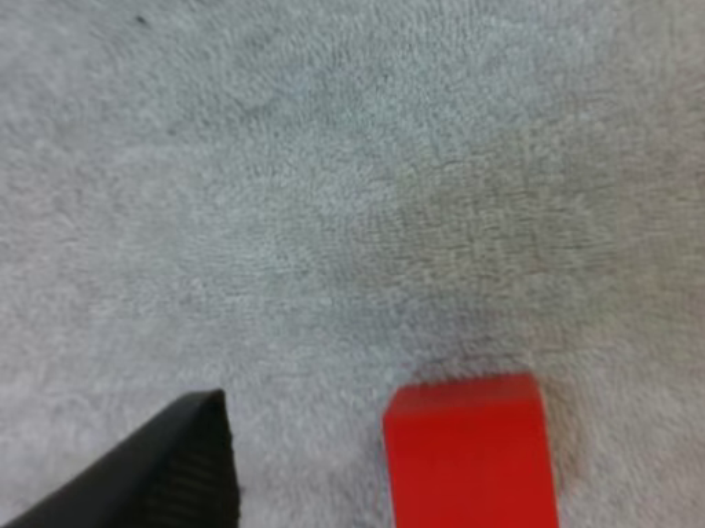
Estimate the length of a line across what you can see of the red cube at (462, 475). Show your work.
True span ≈ 3.9 cm
Endpoints: (391, 484), (550, 465)
Span in pixels = √((550 - 391)² + (484 - 465)²) = 160 px
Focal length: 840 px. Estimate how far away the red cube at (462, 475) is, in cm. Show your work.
Depth = focal length × true span / span in pixels = 840 × 3.9 / 160 = 20.5 cm
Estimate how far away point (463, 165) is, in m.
0.24
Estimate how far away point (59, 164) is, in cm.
24.5
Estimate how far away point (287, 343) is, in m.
0.24
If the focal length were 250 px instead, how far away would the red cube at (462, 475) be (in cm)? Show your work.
Depth = focal length × true span / span in pixels = 250 × 3.9 / 160 = 6.1 cm
